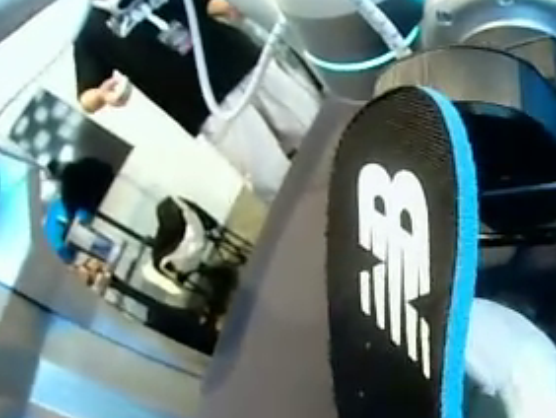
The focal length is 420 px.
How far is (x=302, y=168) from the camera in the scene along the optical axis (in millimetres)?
572

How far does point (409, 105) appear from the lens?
4.31 inches

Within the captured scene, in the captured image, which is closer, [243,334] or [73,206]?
[243,334]

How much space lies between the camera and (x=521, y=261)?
220 millimetres

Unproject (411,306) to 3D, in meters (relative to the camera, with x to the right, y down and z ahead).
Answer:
(0.033, 0.025, 0.099)

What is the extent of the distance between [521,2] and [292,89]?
1469mm

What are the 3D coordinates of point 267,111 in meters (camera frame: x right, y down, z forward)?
(-0.056, -0.365, 1.547)

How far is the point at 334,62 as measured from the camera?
0.31 metres

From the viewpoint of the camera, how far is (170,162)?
3.11 m

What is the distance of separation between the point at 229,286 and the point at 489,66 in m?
2.44

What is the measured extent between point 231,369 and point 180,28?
1.34 meters

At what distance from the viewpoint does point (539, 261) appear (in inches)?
8.25

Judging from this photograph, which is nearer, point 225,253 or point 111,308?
point 111,308

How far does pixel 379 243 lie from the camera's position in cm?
11.5

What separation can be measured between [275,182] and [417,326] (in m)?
1.47

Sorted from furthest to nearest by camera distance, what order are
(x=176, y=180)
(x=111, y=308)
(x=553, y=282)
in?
(x=176, y=180) > (x=111, y=308) > (x=553, y=282)

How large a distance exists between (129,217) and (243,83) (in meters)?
1.83

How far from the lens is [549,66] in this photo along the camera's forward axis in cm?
13.7

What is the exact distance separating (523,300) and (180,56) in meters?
1.47

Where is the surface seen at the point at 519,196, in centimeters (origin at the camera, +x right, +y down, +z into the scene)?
(9.7, -0.9, 15.0)

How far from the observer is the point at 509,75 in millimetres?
116

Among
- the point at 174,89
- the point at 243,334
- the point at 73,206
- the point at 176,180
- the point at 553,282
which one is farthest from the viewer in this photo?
the point at 176,180
